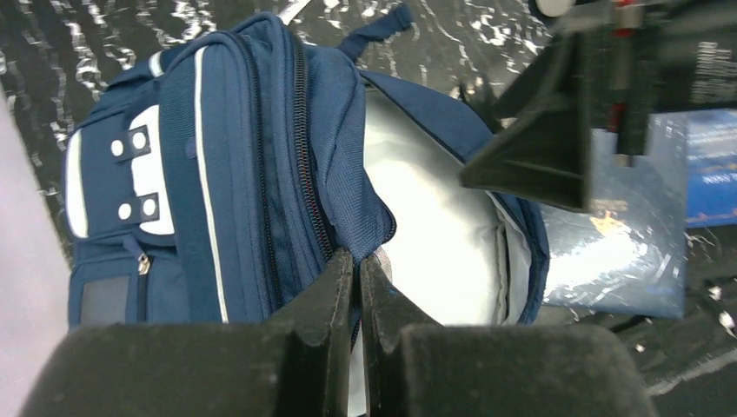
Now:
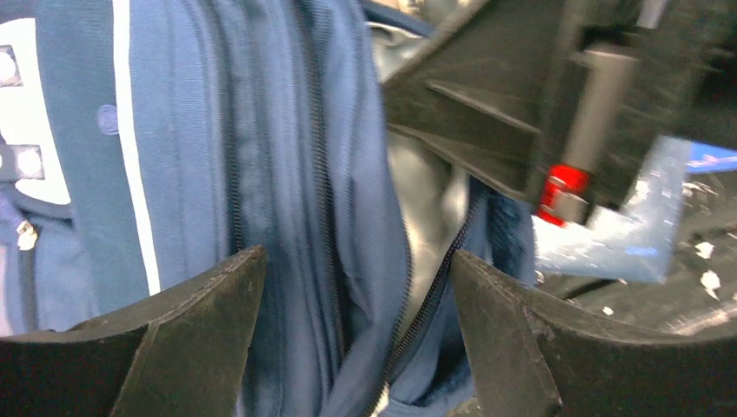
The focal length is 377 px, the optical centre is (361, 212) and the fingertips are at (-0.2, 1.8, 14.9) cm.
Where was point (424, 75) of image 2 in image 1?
[499, 155]
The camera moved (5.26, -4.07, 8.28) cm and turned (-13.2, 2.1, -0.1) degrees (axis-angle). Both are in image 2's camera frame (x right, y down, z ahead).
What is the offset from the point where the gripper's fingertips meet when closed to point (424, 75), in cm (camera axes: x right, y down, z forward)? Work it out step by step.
Match in image 1: (499, 155)
Lens distortion: small
Corrected for the turn = (499, 155) rotated by (13.2, -2.1, 0.1) degrees = (492, 63)
Shift in x = 492 − 424 = 68 px
Pixels from centre = 492 − 361 = 131 px
Depth = (focal length × move right − pixels from centre × move ahead) / shift = (377 × 5.26 − 131 × 8.28) / 68 = (1983.02 − 1084.68) / 68 = 898.34 / 68 = 13.2 cm
Right of the camera = (x − centre x) × depth / focal length = (424 − 361) × 13.2 / 377 = 2.2 cm
Down from the camera = (y − centre y) × depth / focal length = (75 − 212) × 13.2 / 377 = -4.8 cm
Offset = (right, down, depth) − fingertips = (2.2, -4.8, 13.2) − (-0.2, 1.8, 14.9) = (2.4, -6.6, -1.7) cm
Between the fingers? no
